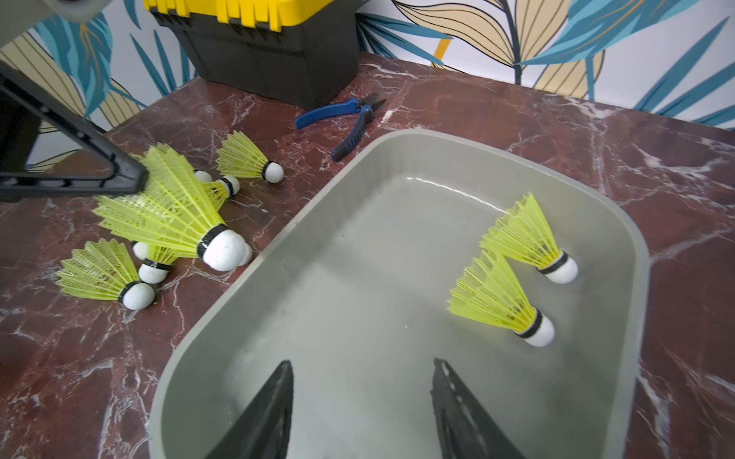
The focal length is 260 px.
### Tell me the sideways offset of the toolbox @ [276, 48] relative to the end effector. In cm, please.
13 cm left, roughly.

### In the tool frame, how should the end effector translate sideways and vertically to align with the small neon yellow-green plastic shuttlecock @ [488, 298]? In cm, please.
Move 10 cm right and 5 cm down.

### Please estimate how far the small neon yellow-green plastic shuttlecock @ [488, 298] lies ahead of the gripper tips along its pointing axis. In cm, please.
10 cm along the approach axis.

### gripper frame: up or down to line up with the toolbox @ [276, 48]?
Move the gripper up.

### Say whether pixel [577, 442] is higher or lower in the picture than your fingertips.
Pixel [577, 442] is lower in the picture.

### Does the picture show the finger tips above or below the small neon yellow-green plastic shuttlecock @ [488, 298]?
In the picture, the finger tips are below the small neon yellow-green plastic shuttlecock @ [488, 298].

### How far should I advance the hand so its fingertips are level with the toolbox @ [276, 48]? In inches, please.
About 15 in along the axis.

